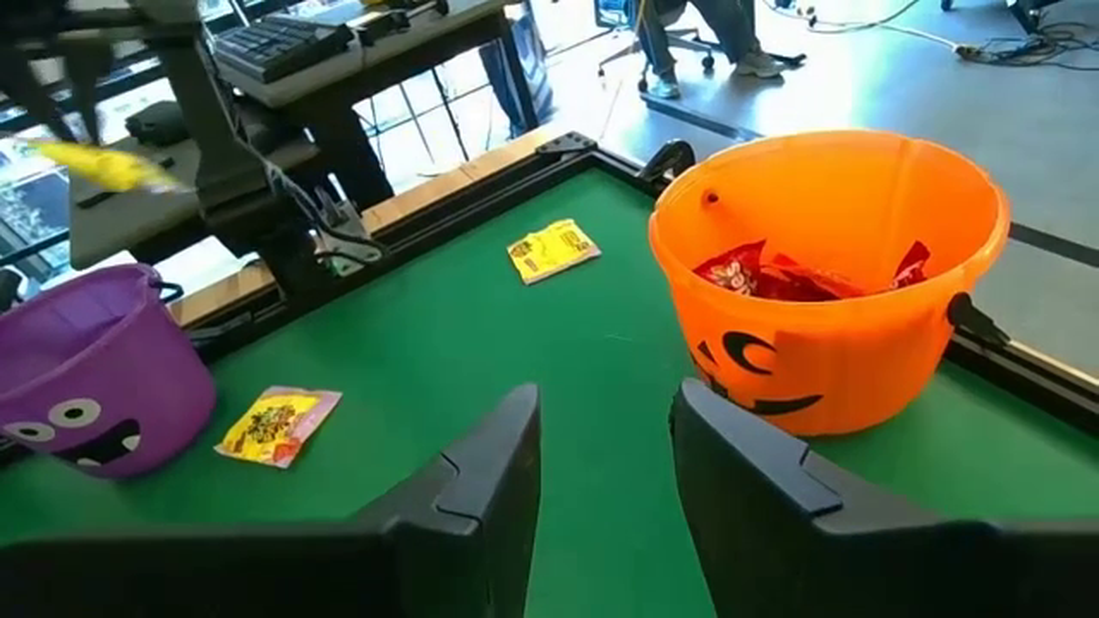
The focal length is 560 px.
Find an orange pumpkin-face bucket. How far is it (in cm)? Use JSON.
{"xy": [845, 194], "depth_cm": 37.1}
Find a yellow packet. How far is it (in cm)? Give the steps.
Position in the image: (552, 249)
Endpoints: (513, 265), (584, 235)
Apparent size = √((584 - 513)² + (265 - 235)²) = 77 px
Actual size ≈ 8.0 cm
Depth = focal length × actual size / apparent size = 560 × 8.0 / 77 = 58.2 cm
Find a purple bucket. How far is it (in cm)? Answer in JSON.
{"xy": [105, 376], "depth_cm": 40.0}
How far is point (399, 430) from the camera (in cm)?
44.3
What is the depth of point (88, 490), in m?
0.477
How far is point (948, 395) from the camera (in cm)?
35.1
